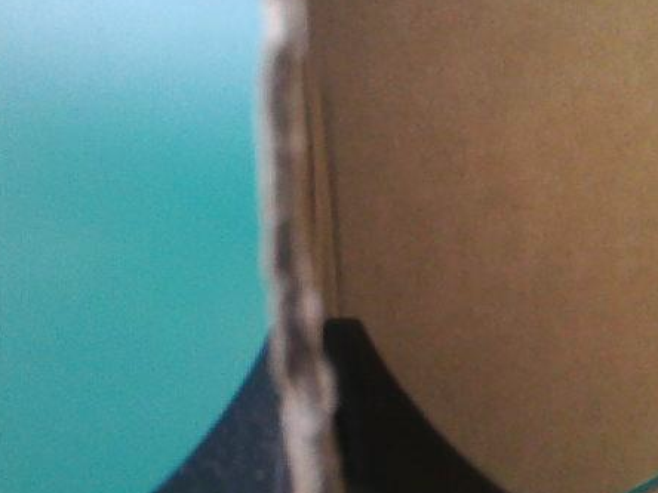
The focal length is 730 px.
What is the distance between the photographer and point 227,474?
0.077 m

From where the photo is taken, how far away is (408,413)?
9.0 centimetres

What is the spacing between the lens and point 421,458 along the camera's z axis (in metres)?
0.080

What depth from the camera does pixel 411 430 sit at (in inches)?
3.38

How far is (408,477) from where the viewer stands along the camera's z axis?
0.076m
